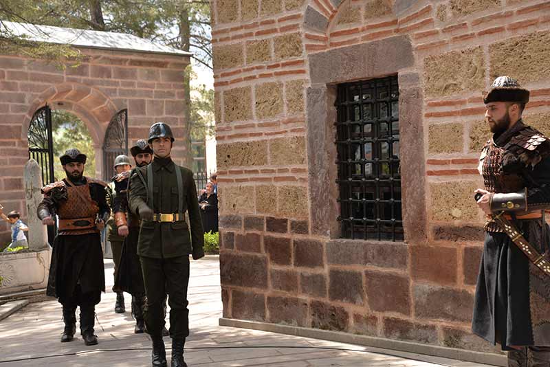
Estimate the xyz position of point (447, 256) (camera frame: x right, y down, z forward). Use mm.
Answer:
(1341, 568, 6090)

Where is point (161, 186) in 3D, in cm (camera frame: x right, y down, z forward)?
(-90, 2, 622)

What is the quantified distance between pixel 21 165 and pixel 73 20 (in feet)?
24.8

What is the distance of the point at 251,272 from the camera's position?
7688 mm

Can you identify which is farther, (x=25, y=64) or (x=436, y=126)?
(x=25, y=64)

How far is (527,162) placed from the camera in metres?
4.41

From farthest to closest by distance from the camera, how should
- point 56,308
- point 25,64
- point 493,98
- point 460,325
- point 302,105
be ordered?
1. point 25,64
2. point 56,308
3. point 302,105
4. point 460,325
5. point 493,98

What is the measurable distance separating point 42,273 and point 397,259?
20.8 feet

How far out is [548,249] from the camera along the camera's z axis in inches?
175

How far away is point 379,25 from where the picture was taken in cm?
657

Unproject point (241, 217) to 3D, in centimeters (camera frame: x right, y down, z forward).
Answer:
(-33, 34, 777)

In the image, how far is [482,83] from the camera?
582 cm

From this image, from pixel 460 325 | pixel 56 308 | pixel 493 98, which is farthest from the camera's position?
pixel 56 308

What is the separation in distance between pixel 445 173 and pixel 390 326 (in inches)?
55.5

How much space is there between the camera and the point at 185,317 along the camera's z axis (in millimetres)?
6121

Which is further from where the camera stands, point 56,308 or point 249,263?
point 56,308

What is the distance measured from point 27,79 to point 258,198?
9.03 metres

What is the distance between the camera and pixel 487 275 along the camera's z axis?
458 cm

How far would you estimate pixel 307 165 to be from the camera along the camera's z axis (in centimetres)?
716

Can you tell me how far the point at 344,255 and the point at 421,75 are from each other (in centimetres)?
171

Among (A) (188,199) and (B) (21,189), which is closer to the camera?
(A) (188,199)

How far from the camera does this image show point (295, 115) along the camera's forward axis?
7.20 meters

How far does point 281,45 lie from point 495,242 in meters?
3.38
